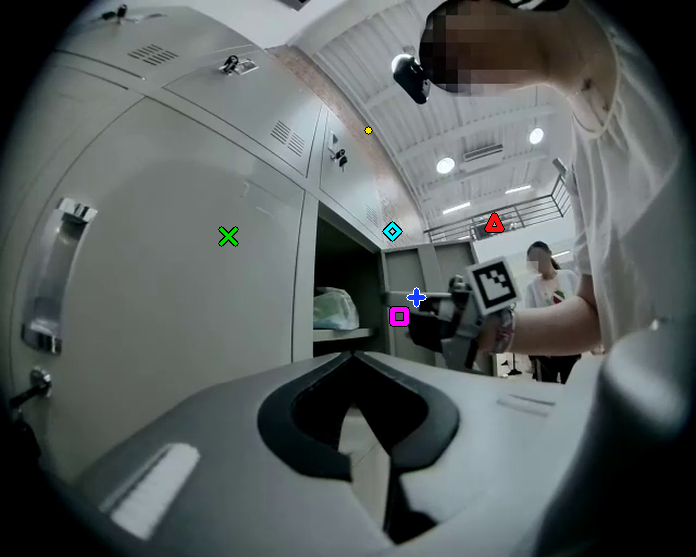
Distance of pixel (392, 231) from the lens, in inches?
About 78.7 inches.

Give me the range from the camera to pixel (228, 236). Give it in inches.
About 5.3 inches.

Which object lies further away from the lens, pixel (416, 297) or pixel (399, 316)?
Pixel (399, 316).

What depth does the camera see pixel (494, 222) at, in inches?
About 141.9 inches.

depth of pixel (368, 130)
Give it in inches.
About 102.5 inches.

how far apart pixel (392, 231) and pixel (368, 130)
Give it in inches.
About 94.0 inches.

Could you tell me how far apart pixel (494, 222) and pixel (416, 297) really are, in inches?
About 215.5 inches.

